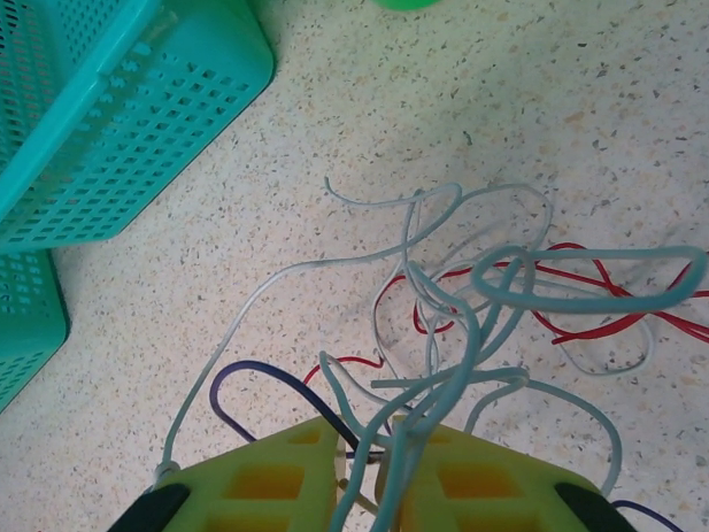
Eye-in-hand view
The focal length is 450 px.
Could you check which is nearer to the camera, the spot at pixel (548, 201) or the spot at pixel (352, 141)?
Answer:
The spot at pixel (548, 201).
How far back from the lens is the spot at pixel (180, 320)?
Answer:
0.299 m.
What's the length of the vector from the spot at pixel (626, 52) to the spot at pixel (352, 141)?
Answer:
0.128 m.
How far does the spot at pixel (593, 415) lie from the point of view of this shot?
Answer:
0.170 m.
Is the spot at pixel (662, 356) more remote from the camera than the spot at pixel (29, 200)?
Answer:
No.
